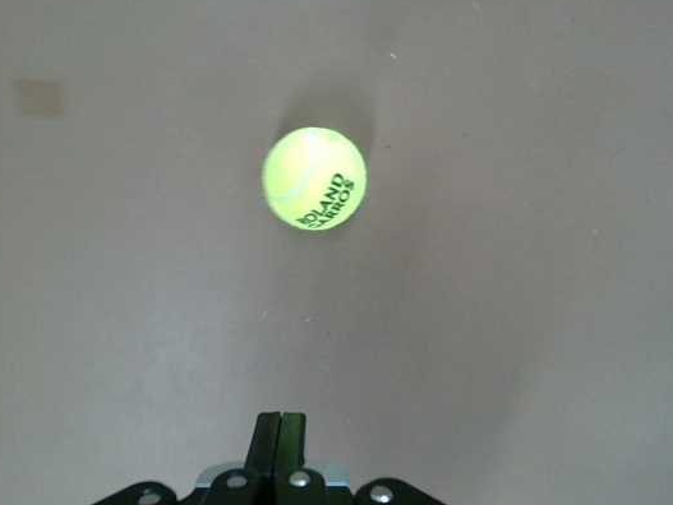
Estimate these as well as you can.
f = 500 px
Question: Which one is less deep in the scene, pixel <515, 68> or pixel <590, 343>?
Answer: pixel <515, 68>

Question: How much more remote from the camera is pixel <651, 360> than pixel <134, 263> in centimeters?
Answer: 10.0

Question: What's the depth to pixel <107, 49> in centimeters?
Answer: 31.5

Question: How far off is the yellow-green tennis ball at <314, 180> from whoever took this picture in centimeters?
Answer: 28.9

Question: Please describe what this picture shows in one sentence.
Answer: A yellow-green tennis ball rests on a plain grey surface, with the closed black jaws of a gripper visible at the bottom edge.

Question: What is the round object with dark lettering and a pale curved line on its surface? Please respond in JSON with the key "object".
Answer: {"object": "tennis ball"}

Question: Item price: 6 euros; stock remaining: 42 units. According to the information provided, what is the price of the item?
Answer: 6 euros

